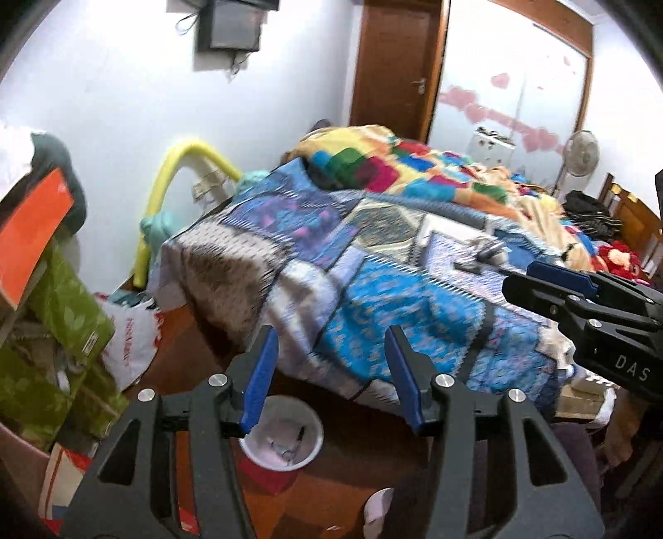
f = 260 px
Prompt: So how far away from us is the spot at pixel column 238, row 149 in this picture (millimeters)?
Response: Roughly 1314 mm

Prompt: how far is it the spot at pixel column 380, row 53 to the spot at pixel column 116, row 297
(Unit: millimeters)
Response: Roughly 3155 mm

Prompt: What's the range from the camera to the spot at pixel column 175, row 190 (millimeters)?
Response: Roughly 979 mm

